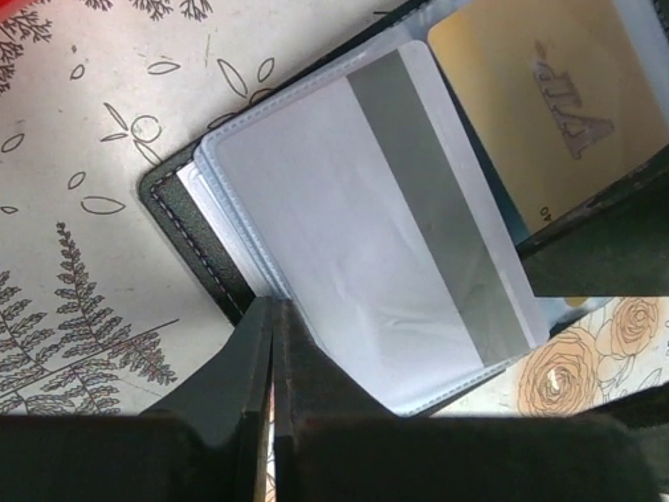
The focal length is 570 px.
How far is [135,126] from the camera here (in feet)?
0.43

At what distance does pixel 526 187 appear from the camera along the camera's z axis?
155mm

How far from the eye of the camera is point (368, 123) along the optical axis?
13.4 centimetres

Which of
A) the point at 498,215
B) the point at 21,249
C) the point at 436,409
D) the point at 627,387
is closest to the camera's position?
the point at 21,249

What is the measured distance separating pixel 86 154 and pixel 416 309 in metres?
0.09

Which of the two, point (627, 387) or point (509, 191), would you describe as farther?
point (627, 387)

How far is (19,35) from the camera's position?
0.378ft

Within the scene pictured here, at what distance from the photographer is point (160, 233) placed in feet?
0.45

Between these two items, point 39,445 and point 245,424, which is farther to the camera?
point 245,424

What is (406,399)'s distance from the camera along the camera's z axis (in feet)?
0.53

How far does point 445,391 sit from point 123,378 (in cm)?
8.6

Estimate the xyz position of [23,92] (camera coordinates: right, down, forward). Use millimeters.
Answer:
(-68, -35, 118)

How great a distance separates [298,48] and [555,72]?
0.224 feet

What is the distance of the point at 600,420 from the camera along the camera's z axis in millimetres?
35

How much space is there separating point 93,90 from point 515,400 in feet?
0.55

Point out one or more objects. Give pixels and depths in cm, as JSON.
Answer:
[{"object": "gold card", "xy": [554, 86], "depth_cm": 15.5}]

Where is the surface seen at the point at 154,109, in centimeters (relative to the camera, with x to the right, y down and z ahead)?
(-4.3, -3.4, 13.1)

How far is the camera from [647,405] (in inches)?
4.11
